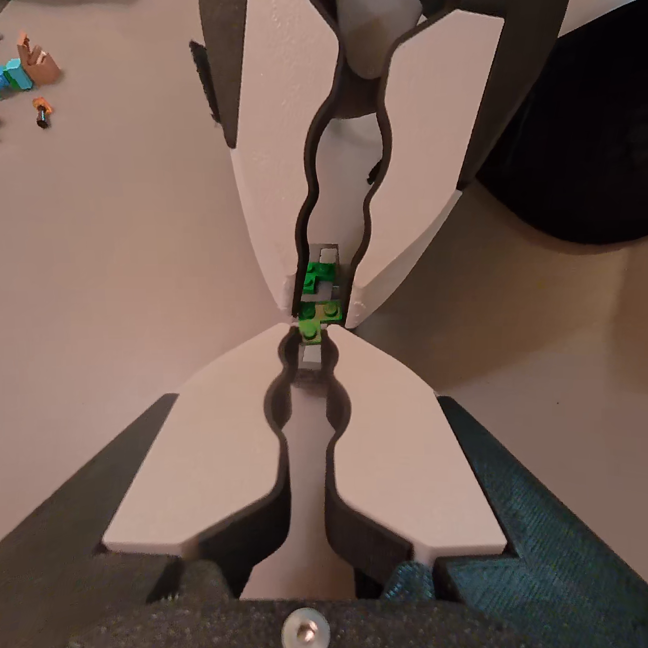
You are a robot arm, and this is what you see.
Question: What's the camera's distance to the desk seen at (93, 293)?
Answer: about 22.4 cm

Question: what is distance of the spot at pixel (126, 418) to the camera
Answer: about 18.7 cm

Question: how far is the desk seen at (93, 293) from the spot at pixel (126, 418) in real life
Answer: about 8.0 cm

